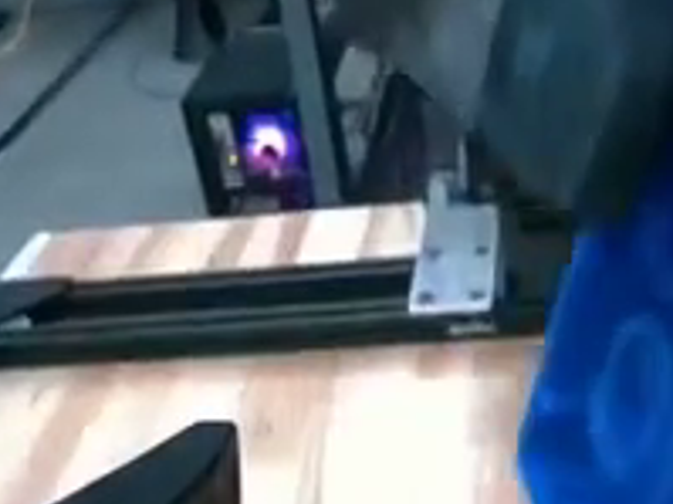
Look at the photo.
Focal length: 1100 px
Say the depth of the spot at (82, 38). In cm, please.
489.3 cm.
Is it the spot at (126, 72) or the spot at (268, 89) that's farther from the camera?
The spot at (126, 72).
the camera and the spot at (316, 309) more than 90 cm apart?
No.
Which of the two, the spot at (207, 299) or the spot at (620, 116), is further from the camera?
The spot at (207, 299).
